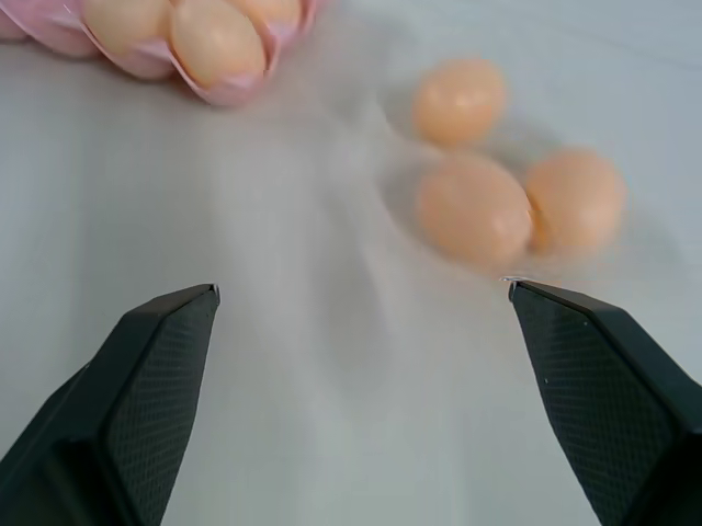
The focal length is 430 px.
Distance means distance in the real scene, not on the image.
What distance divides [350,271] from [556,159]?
9.2cm

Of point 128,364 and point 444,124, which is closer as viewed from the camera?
point 128,364

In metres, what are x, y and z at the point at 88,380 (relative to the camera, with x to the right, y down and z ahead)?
(-0.037, 0.017, 0.061)

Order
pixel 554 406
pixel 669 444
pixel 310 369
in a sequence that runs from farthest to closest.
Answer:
pixel 310 369 > pixel 554 406 > pixel 669 444

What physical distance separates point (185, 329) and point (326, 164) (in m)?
0.14

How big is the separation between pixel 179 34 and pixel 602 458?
7.88 inches

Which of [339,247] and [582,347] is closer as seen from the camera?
[582,347]

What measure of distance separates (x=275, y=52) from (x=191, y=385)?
6.56 inches

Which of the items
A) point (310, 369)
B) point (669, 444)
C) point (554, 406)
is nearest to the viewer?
point (669, 444)

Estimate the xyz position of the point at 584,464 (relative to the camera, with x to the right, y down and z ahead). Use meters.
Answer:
(0.042, 0.035, 0.075)

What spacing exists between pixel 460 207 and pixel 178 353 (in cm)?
11.1

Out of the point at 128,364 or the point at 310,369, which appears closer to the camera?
the point at 128,364

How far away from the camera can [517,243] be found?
0.15m

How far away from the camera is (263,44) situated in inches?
7.60

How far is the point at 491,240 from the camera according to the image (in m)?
0.15

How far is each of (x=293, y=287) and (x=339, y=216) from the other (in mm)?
41

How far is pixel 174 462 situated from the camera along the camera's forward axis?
77 millimetres

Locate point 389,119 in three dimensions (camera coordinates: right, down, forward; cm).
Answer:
(2.2, -7.1, 21.5)

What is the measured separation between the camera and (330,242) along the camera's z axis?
183 millimetres

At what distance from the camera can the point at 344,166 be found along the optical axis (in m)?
0.21

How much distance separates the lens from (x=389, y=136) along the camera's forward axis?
8.21 inches

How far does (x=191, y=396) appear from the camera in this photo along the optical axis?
8.7cm

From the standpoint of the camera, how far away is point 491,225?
15.1 cm
